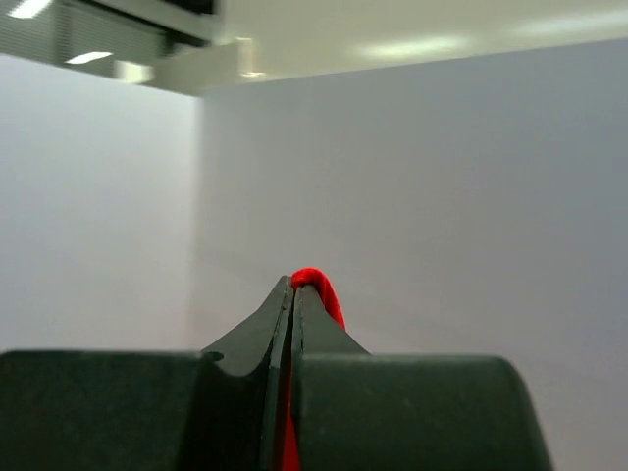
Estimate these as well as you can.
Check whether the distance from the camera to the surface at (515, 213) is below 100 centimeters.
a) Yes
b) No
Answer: a)
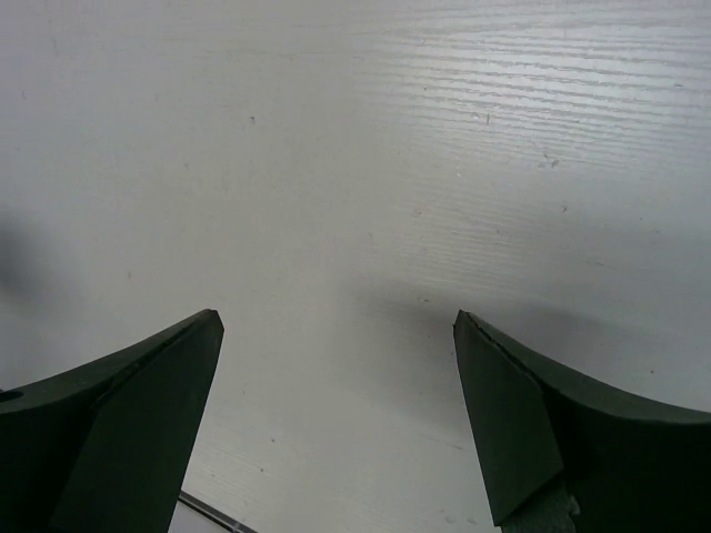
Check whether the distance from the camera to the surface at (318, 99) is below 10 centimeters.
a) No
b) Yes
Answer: a)
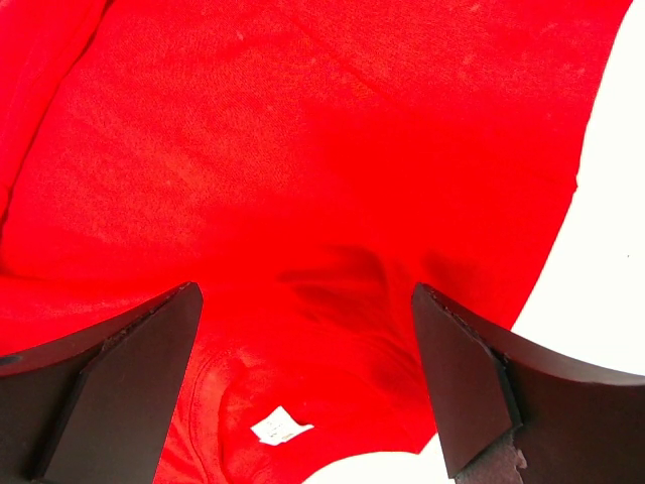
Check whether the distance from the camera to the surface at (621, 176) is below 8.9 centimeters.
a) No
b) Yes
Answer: a)
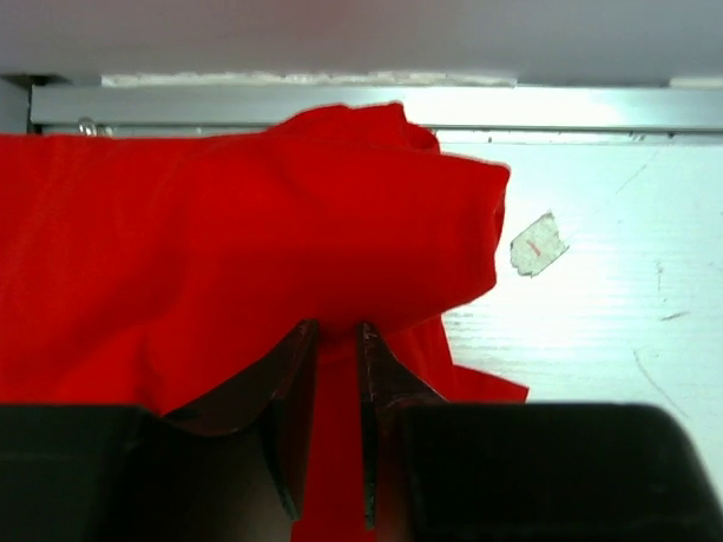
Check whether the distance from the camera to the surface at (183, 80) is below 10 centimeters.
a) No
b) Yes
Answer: a)
